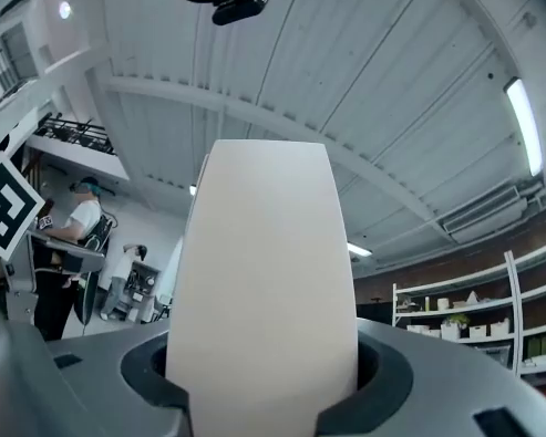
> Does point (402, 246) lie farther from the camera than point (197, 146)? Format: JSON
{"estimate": true}
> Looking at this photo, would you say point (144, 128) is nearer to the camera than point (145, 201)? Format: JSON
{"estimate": true}
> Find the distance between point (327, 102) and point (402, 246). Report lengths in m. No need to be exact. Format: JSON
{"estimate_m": 3.1}
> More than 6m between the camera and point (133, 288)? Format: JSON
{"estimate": false}
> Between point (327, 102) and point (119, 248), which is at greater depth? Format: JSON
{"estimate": "point (119, 248)"}
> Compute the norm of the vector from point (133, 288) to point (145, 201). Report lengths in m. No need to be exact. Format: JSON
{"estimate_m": 2.1}
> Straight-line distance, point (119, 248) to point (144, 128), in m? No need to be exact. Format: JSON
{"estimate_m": 3.2}
